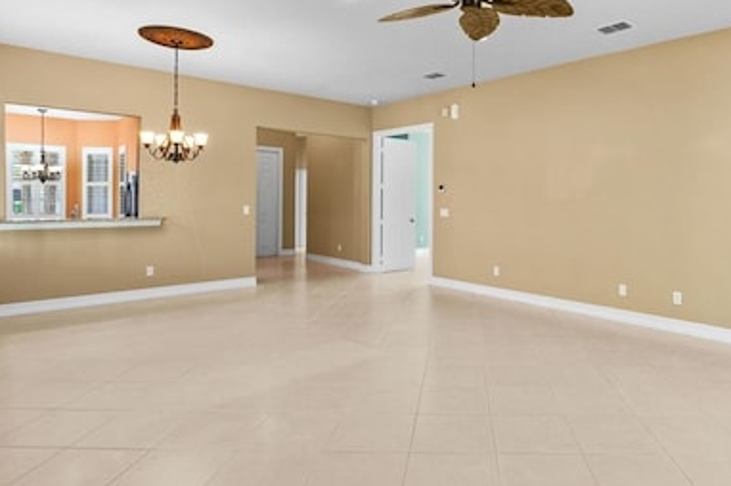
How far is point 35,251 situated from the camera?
6.45 m

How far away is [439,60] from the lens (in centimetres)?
574

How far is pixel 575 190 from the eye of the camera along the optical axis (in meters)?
5.60

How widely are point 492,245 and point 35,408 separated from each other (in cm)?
494

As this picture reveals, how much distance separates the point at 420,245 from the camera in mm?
12685

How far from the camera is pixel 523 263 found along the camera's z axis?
6297 millimetres

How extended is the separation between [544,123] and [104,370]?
5.04 metres

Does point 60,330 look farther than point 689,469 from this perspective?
Yes

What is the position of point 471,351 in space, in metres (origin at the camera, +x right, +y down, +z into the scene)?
(0.95, 0.93, 4.39)

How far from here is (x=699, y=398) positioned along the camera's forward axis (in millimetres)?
3124

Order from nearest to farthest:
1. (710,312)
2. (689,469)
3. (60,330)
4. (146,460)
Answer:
1. (689,469)
2. (146,460)
3. (710,312)
4. (60,330)

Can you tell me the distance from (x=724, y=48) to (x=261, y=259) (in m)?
9.00

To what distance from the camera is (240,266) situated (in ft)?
25.8

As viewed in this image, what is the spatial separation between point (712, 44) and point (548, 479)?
4.25 m

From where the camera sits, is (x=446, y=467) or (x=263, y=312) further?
(x=263, y=312)

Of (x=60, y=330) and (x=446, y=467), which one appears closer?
(x=446, y=467)

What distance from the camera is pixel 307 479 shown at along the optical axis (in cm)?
253

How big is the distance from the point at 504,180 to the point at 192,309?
13.5ft

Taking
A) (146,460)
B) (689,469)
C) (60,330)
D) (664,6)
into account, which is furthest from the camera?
(60,330)

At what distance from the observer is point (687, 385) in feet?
11.0

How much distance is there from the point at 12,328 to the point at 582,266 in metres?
5.92

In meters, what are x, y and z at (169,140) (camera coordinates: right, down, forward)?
(-2.14, -1.19, 6.18)

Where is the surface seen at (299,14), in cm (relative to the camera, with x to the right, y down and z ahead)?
(-54, -202, 451)
